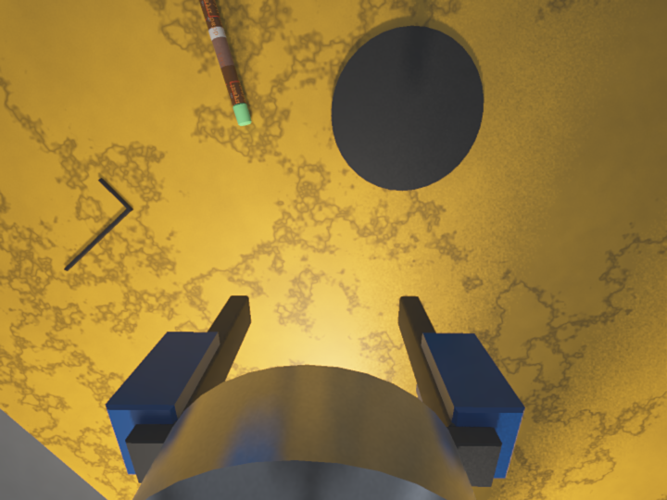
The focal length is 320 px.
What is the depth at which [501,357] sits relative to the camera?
0.276 meters

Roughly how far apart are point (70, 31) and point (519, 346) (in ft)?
1.323

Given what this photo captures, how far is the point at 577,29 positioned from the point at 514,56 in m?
0.039

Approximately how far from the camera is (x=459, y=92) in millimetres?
206

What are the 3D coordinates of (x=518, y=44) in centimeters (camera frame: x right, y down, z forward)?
(11.7, -13.0, 20.0)

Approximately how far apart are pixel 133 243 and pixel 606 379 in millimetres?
419

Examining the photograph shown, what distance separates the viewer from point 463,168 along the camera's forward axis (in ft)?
0.740

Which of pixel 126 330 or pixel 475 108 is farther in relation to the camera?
pixel 126 330

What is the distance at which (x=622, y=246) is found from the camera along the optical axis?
24.2cm

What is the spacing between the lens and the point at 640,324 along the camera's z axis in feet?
0.865

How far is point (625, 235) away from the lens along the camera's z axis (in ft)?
0.785

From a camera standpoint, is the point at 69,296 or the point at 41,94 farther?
the point at 69,296

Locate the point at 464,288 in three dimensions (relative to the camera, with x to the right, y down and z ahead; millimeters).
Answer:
(106, 31, 256)

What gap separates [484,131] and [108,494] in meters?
0.505

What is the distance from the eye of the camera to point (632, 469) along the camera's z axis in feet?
1.039

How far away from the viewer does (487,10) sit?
0.195 m

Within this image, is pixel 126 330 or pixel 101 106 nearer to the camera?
pixel 101 106
